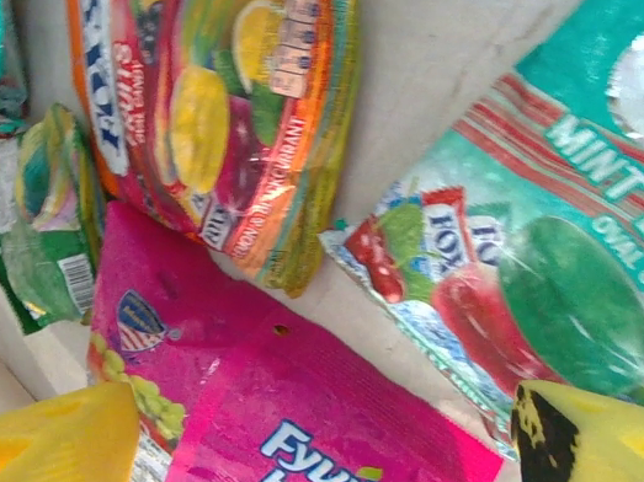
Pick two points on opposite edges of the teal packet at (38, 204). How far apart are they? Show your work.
Actual span ≈ 11.6 cm
Endpoints: (16, 136), (75, 319)
Span in the image = √((75 − 16)² + (319 − 136)²) = 192 px
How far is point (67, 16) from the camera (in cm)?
25.5
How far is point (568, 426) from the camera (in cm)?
7.0
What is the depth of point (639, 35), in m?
0.124
